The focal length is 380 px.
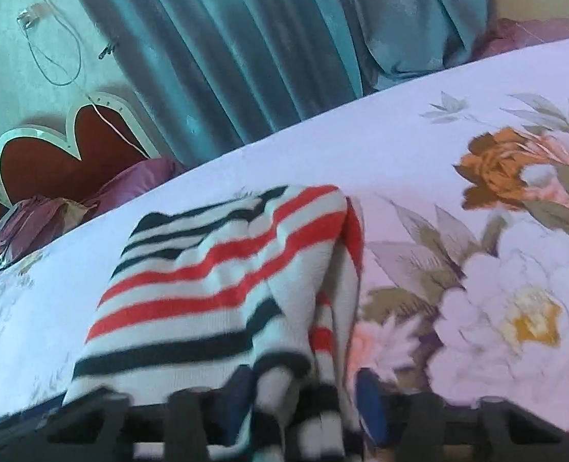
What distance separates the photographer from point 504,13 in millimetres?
1111

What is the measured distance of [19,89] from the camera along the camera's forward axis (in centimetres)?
148.7

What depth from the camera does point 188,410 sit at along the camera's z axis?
0.081 metres

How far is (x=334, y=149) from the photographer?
1.310 feet

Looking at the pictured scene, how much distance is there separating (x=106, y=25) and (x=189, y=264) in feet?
4.875

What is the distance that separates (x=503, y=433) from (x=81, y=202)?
1.956 metres

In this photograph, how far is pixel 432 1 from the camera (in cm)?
109.6

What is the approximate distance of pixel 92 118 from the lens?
154.9 cm

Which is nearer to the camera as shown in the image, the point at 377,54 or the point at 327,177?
the point at 327,177

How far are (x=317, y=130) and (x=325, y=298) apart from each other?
0.277 metres

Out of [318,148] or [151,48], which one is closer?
[318,148]

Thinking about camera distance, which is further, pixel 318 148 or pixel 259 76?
pixel 259 76

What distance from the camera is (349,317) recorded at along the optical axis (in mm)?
230

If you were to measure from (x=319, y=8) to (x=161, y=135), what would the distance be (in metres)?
0.850

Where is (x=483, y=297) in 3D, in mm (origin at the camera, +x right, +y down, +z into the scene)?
(116, 36, 197)

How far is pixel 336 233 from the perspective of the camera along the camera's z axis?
256 mm

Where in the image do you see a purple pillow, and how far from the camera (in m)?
[31, 229], 1.375 m

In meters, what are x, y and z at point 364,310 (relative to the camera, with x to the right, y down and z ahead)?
(0.051, 0.050, 0.234)
